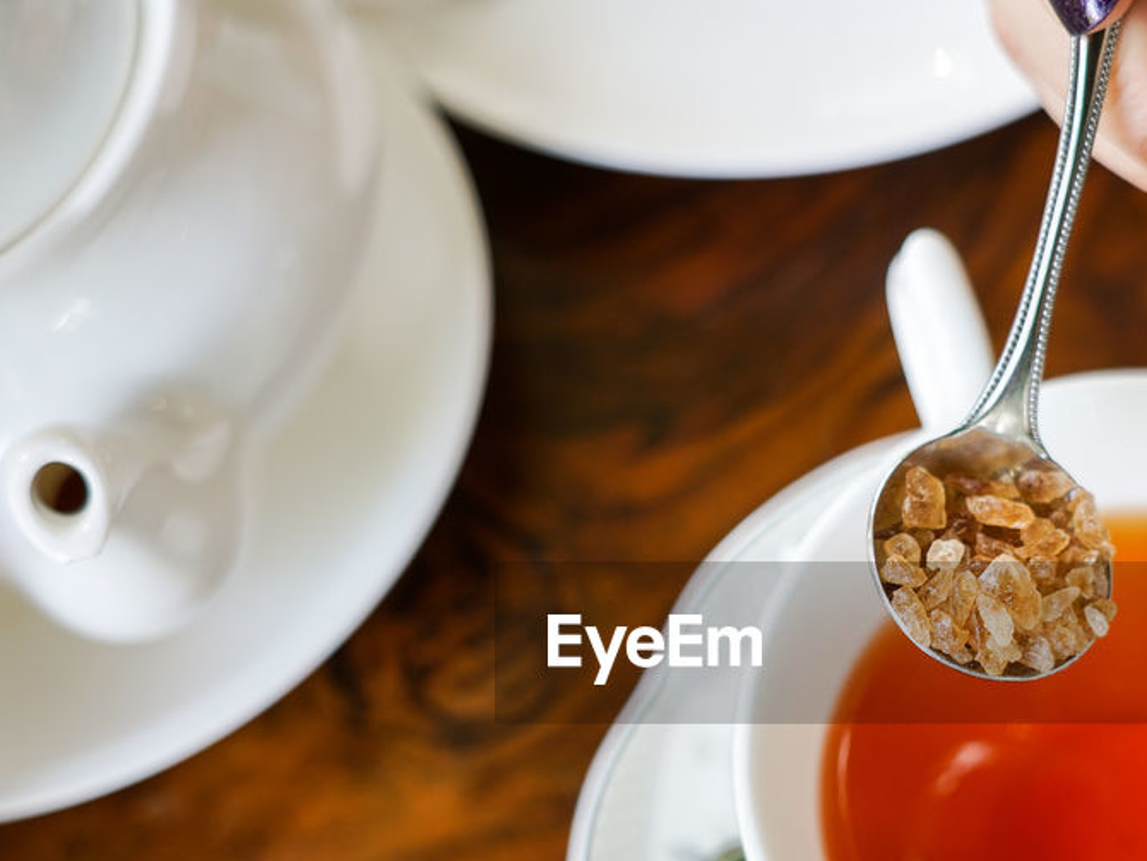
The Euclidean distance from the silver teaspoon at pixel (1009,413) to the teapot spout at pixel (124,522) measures 4.0 in.
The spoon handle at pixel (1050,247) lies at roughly 10.7 in from the camera.
